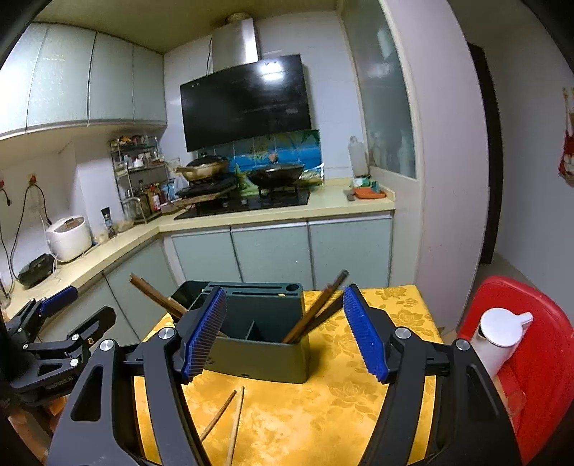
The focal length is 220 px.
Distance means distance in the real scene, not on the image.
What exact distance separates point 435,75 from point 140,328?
5.168 ft

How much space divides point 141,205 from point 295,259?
3.252 ft

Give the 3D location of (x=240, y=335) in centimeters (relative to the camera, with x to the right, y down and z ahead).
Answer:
(-7.4, 16.9, 33.8)

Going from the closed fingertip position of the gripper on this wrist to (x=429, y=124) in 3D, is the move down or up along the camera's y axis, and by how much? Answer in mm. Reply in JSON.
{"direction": "up", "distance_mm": 371}

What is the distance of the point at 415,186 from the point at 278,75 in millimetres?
1037

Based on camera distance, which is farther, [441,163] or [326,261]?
[326,261]

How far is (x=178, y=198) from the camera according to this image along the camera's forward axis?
142.0 cm

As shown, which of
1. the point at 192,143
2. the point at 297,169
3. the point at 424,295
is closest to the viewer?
the point at 424,295

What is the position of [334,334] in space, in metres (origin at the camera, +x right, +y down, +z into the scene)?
(0.101, 0.200, 0.404)

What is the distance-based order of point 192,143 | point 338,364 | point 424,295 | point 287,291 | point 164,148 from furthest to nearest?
point 164,148
point 192,143
point 424,295
point 338,364
point 287,291

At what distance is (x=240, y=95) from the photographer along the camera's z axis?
45.56 inches

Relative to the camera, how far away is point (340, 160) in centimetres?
136.1

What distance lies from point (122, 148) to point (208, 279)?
3.319 feet

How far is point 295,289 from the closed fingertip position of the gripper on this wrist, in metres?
0.190

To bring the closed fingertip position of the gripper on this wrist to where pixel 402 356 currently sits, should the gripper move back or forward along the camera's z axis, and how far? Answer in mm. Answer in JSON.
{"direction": "back", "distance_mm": 68}

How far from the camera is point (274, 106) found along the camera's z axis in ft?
3.829

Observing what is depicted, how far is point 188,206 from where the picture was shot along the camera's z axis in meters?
1.420

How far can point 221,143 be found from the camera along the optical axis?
129.0cm

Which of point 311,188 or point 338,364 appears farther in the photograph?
point 311,188

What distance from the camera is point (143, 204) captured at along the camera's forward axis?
1202 mm

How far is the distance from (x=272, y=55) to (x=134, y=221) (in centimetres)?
143.7

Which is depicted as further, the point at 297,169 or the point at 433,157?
the point at 297,169

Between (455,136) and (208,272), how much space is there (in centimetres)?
125.8

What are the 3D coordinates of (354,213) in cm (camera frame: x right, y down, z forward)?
(29.9, -9.1, 91.5)

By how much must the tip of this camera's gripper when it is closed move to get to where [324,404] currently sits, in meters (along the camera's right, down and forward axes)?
(0.059, 0.223, 0.132)

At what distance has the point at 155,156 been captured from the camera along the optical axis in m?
1.346

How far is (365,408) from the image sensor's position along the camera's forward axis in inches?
9.30
